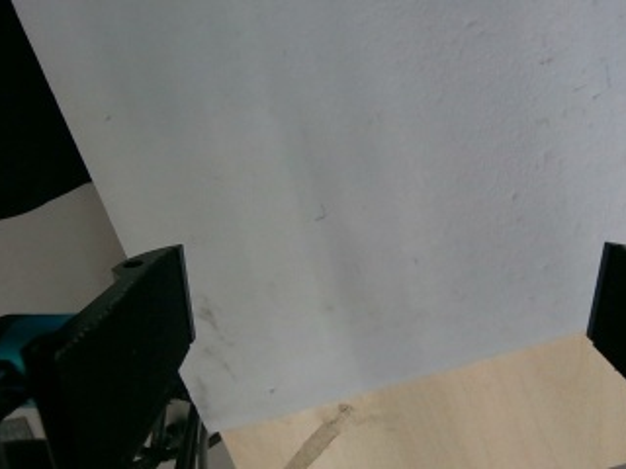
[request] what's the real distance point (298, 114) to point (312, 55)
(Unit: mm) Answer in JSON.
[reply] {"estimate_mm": 27}
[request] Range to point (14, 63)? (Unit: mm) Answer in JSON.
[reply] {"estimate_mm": 272}
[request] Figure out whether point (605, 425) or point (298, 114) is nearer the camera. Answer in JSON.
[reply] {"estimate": "point (298, 114)"}
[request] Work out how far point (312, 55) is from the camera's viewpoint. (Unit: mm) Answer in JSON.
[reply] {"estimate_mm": 195}
